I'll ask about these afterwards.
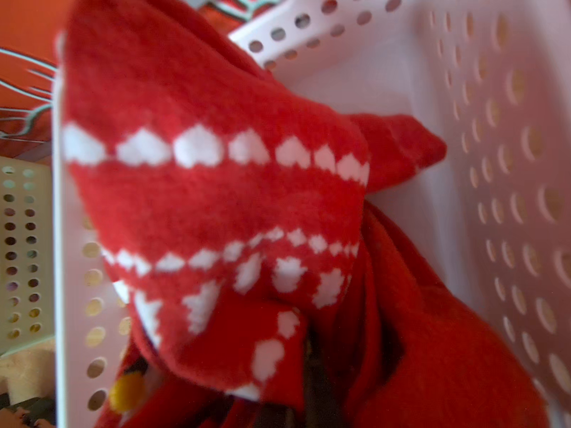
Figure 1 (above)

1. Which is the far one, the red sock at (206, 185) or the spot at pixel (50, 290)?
spot at pixel (50, 290)
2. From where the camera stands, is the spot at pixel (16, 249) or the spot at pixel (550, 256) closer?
spot at pixel (550, 256)
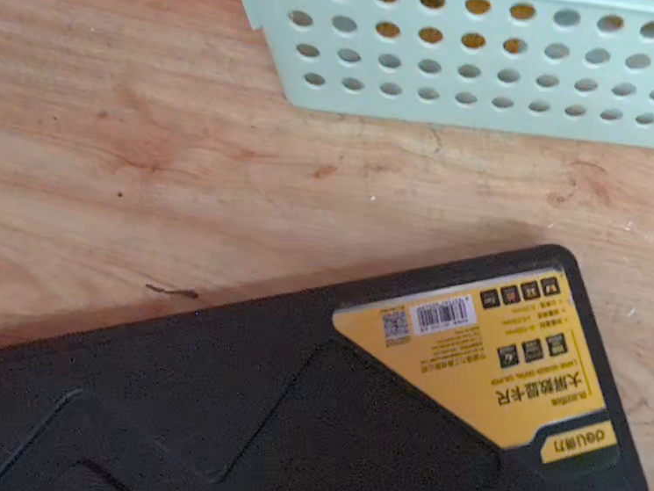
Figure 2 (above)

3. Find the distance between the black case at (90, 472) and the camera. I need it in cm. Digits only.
18.9
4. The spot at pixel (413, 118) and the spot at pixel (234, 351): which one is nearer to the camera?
spot at pixel (234, 351)
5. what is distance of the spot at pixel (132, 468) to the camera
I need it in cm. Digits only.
18.7
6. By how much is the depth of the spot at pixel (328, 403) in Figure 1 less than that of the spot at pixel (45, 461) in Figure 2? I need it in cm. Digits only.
12.9
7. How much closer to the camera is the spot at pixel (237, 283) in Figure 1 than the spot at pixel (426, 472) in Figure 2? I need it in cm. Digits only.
10.8
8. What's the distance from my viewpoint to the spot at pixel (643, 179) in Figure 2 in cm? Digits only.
22.9
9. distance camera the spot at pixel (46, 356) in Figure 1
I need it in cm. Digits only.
31.3
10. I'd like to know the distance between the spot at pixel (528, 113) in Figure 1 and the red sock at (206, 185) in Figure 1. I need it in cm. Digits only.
8.2
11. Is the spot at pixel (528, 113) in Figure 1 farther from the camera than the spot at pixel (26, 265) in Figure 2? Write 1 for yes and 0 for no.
0
